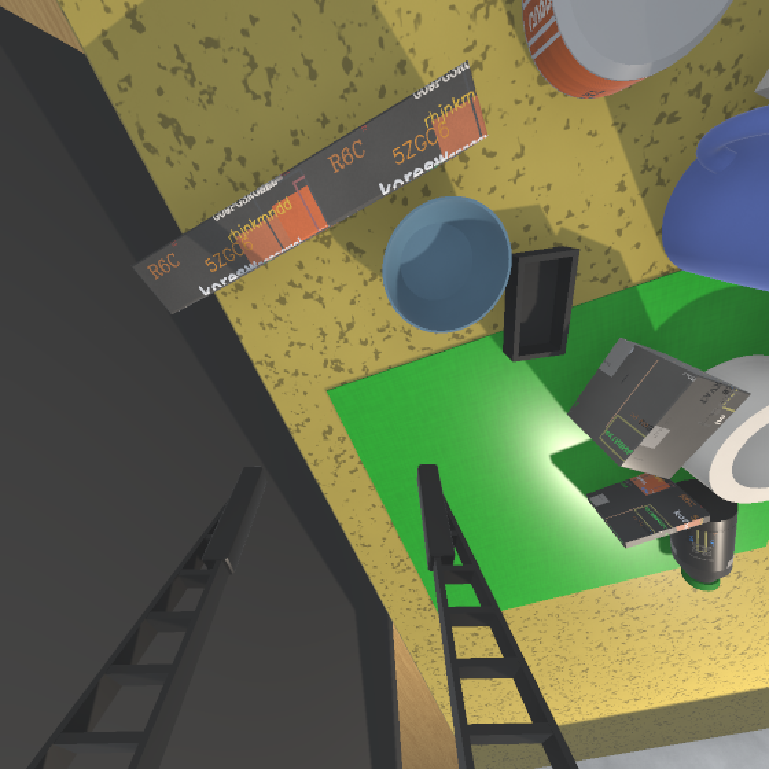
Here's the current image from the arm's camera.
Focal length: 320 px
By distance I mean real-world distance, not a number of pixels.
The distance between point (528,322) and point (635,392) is 83 millimeters.
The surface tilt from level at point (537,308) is 0 degrees.
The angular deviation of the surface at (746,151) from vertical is 3 degrees.
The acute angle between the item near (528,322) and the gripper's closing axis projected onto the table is 83 degrees.
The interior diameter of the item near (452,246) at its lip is 69 millimeters.
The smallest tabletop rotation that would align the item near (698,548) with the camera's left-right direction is 65 degrees.
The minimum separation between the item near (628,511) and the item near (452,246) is 230 millimeters.
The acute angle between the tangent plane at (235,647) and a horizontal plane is 90 degrees.
